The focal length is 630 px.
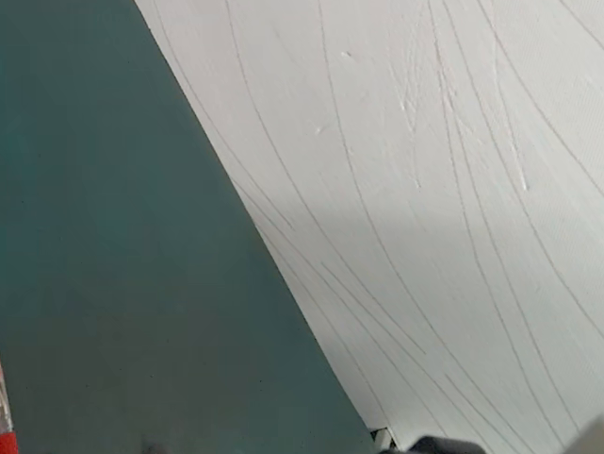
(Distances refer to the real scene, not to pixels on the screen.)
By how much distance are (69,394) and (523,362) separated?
46.0 centimetres

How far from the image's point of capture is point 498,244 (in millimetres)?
667

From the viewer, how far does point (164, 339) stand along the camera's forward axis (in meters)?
0.44

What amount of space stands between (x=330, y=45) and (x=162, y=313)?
1.126 ft

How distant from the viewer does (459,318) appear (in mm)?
686

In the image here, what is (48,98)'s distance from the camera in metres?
0.43

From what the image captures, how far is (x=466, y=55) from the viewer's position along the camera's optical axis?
64.5 centimetres

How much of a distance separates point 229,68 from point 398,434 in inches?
15.18

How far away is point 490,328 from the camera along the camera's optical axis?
0.68 m

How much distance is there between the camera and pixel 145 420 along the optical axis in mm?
388

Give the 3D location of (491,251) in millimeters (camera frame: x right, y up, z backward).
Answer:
(157, -16, -670)

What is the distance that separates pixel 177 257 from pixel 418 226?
269mm

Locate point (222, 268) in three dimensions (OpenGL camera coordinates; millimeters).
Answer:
(-71, -33, -565)

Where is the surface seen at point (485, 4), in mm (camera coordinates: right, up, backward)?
(155, 190, -634)

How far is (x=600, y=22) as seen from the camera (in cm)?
61.7

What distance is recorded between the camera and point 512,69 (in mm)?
638

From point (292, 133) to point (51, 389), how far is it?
426mm

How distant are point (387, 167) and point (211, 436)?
12.97 inches
